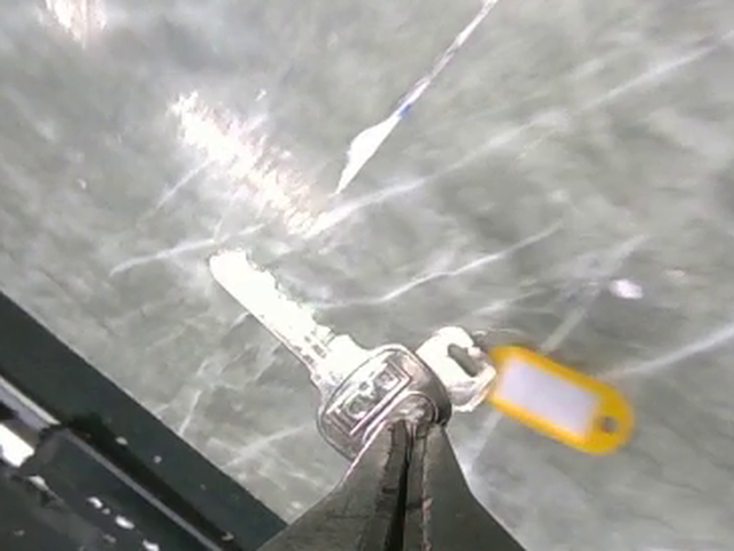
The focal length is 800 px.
For this image, determine the depth of the spot at pixel 533,497. I need it in centimeters. Answer: 25.1 centimetres
How far is the spot at pixel 321,218 from me, looking through this camera (centimeters)? Answer: 24.6 centimetres
How distant is the spot at pixel 533,497 from the spot at pixel 412,422 (centimeters)? Answer: 12.3 centimetres
Where along the depth axis is the spot at pixel 188,114, counting from the camera (centimeters)? Answer: 24.7 centimetres
Is the distance from the camera to the spot at pixel 394,47 smaller than the distance from the camera to the spot at pixel 412,422? Answer: no
Give the depth of the spot at pixel 75,414 relative to the camera. I need it in centimeters. Answer: 27.9 centimetres
